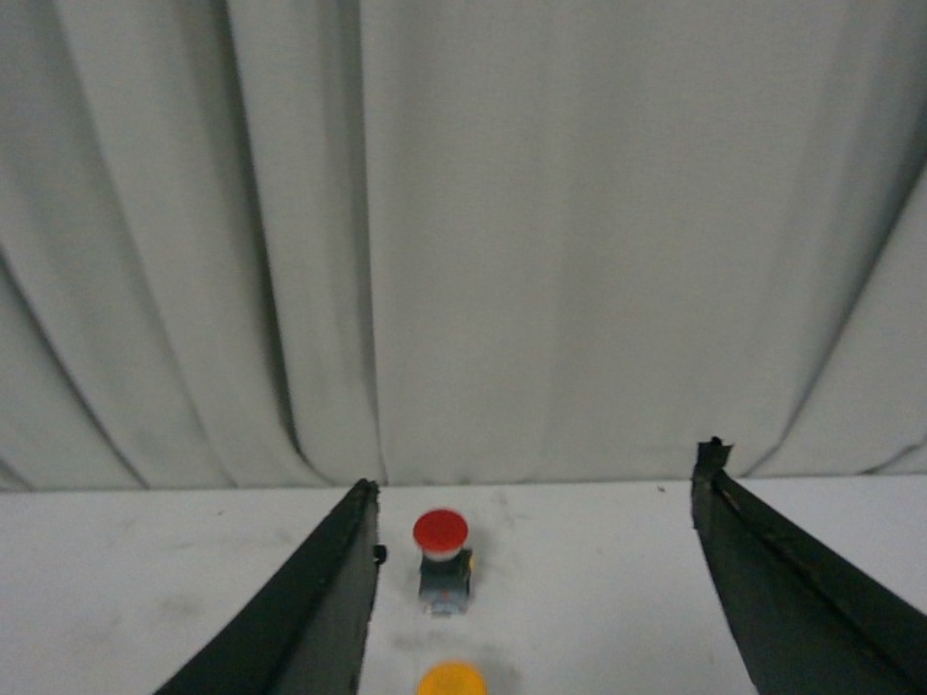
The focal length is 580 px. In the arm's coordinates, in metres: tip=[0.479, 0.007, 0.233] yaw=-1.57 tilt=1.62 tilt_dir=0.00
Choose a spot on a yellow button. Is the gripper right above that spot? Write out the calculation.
Yellow button: at (452, 674)
Spot straight below the gripper: below the image
Offset right in the image ≈ -0.023 m
Offset up in the image ≈ 0.117 m
Image right, in the arm's axes = (cos(yaw), sin(yaw)) = (cos(-1.57), sin(-1.57)) = (0.001, -1.000)
Image up, in the arm's axes = (-sin(yaw), cos(yaw)) = (1.000, 0.001)
Move = offset right · image right + offset up · image up = -0.023 · (0.001, -1.000) + 0.117 · (1.000, 0.001) = (0.117, 0.023) m
New position = tip + move = (0.479, 0.007) + (0.117, 0.023) = (0.596, 0.030) m
Length of the move = √(0.117² + 0.023²) = 0.119 m
Lined up (within 0.02 m)? 0.119 ≥ 0.02, so no
